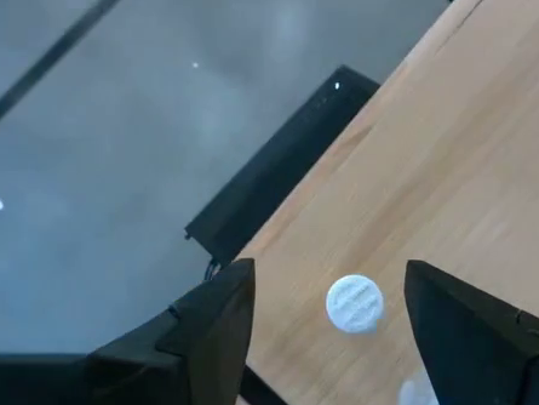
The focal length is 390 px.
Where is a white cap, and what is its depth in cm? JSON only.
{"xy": [354, 297], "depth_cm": 12.4}
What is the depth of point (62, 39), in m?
1.465
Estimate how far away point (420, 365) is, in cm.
18.3
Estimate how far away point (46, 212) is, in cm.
130.7
